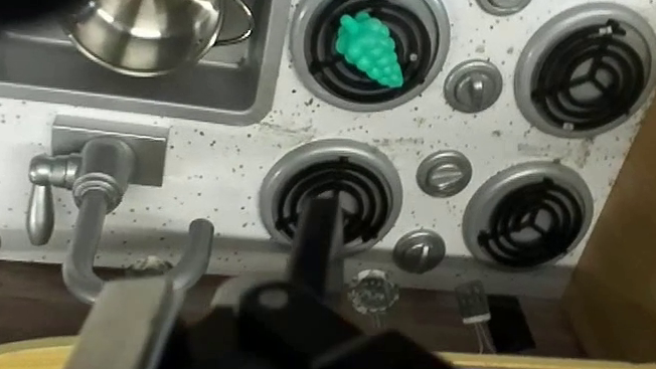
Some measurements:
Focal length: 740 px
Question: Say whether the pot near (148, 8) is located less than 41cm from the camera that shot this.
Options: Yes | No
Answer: No

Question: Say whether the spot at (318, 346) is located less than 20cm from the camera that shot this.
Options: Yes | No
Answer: Yes

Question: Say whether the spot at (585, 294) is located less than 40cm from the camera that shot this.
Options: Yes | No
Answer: No

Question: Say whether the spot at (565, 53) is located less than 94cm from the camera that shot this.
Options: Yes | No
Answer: Yes

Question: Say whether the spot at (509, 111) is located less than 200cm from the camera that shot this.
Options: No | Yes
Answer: Yes

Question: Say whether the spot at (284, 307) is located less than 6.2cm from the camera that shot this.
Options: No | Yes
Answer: No

